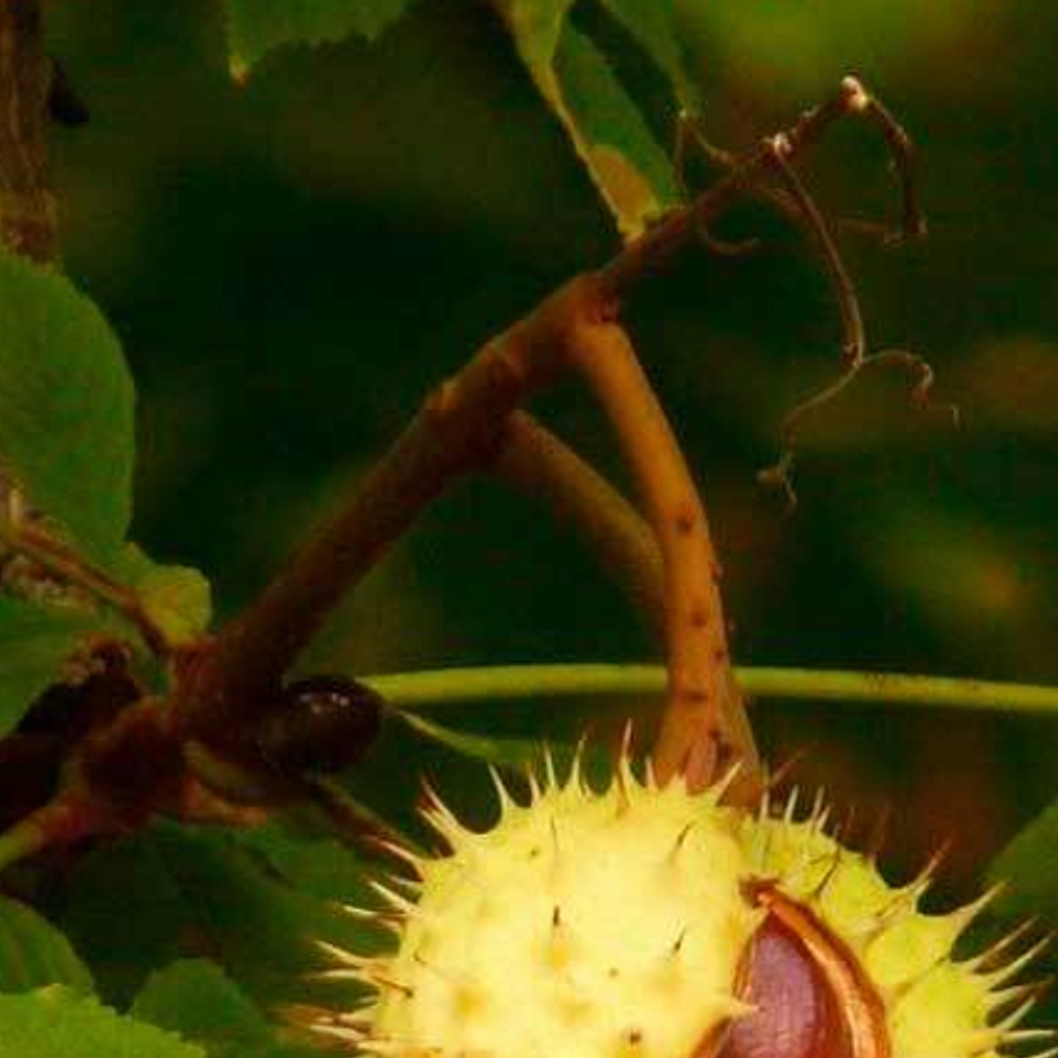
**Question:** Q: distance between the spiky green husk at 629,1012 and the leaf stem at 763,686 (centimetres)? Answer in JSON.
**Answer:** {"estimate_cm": 9.9}

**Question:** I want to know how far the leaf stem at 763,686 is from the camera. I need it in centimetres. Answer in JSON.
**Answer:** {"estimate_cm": 49.7}

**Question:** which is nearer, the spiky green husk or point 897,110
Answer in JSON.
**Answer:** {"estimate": "spiky green husk"}

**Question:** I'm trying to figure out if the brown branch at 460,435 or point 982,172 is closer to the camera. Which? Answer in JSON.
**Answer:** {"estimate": "brown branch at 460,435"}

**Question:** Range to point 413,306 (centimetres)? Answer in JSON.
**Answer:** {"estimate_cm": 57.1}

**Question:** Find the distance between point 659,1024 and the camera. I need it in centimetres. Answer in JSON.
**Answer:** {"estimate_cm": 40.6}

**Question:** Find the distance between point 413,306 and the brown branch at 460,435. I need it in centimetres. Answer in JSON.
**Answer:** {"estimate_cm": 15.2}

